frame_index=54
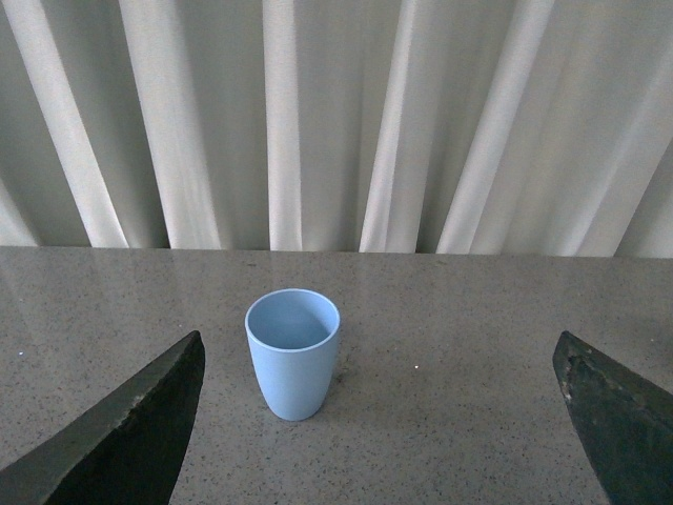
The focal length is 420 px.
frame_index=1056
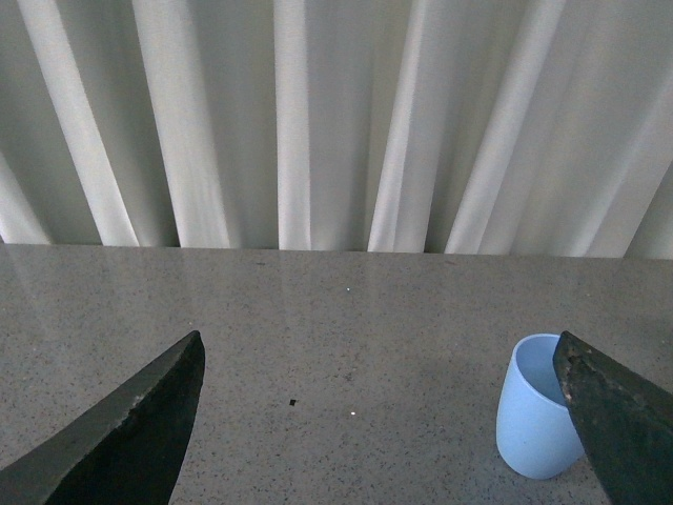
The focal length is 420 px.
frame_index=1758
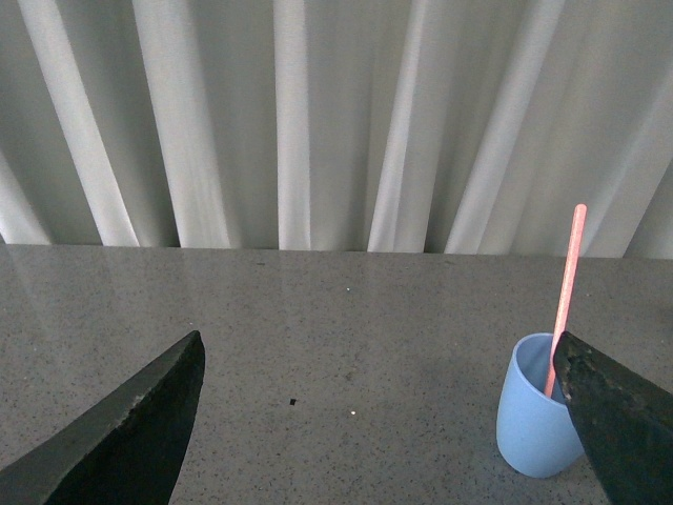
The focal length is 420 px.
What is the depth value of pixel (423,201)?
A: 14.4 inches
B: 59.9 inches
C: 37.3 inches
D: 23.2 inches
D
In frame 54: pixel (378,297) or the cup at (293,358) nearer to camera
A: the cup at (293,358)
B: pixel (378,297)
A
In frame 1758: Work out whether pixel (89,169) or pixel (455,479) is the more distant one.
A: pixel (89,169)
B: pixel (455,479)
A
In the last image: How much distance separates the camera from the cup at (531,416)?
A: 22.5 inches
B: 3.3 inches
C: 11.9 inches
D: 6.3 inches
C
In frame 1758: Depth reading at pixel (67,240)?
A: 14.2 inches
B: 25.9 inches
B
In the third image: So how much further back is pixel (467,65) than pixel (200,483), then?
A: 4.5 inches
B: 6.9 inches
B
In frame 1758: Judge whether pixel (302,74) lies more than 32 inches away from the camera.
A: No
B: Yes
A
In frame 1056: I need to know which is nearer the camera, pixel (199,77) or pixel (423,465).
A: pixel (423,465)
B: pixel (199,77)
A
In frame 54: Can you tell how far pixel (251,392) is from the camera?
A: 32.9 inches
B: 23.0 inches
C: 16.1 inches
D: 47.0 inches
C
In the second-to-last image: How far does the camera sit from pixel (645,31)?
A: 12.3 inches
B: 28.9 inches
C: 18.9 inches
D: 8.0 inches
C
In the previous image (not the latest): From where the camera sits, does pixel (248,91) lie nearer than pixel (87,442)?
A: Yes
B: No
B
